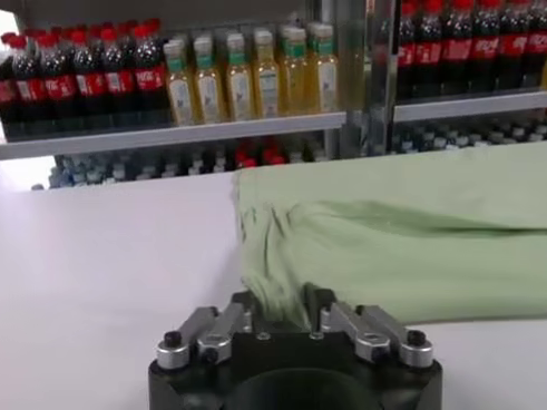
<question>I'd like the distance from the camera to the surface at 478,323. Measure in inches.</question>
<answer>8.3 inches.</answer>
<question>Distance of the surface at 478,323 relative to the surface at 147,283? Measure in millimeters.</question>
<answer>They're about 210 millimeters apart.</answer>
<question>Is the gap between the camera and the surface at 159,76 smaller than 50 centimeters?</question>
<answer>no</answer>
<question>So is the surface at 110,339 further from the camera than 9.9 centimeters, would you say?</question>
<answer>yes</answer>
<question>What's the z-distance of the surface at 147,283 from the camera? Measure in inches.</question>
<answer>It's 10.0 inches away.</answer>
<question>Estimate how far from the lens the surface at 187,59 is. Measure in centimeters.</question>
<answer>Somewhere near 90.1 centimeters.</answer>
